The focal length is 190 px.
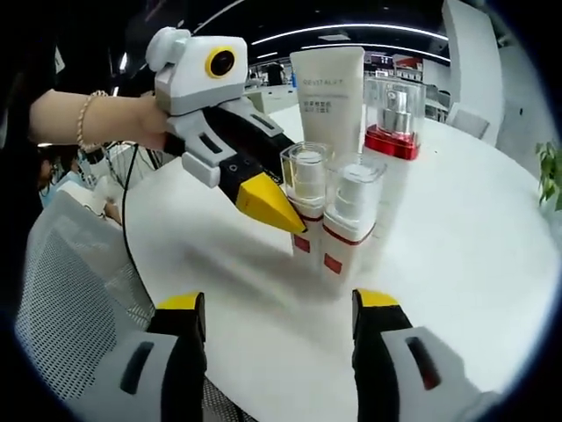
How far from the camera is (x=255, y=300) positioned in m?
0.16

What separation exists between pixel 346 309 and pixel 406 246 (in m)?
0.11

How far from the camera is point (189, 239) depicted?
0.791 feet

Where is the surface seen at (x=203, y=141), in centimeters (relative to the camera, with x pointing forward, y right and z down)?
(12.3, -5.6, -5.2)

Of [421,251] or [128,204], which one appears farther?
[128,204]

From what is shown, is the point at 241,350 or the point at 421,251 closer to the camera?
the point at 241,350

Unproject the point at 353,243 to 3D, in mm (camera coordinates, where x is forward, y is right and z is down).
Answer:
(101, 43, 19)

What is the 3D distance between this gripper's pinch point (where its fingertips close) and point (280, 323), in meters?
0.05

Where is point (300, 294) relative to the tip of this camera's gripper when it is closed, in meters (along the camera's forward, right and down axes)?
(0.034, 0.010, 0.023)

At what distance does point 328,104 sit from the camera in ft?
0.38

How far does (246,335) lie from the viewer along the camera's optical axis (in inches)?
5.39

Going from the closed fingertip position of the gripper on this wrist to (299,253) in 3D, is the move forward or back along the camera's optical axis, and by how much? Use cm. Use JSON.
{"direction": "forward", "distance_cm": 2.7}

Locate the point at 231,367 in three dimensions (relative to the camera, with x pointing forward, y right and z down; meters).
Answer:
(0.113, -0.040, 0.132)

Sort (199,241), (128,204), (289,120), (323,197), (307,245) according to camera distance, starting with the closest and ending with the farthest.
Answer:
(323,197)
(307,245)
(199,241)
(128,204)
(289,120)

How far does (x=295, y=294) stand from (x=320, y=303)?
0.084 ft

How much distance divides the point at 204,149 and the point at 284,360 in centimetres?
17.4

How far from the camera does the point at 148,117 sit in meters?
0.12

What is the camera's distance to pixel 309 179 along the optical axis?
0.349 feet

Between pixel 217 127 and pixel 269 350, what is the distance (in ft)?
0.68

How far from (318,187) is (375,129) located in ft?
0.18

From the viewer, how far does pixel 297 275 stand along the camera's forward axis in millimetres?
179

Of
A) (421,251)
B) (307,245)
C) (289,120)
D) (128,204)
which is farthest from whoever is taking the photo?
(289,120)

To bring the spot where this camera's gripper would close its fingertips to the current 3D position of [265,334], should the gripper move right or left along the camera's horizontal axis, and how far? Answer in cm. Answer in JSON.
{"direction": "left", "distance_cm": 2.3}

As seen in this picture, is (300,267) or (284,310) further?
(300,267)

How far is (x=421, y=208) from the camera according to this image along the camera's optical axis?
0.21 m

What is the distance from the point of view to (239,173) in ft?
0.38

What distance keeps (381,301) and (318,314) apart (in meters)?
0.08
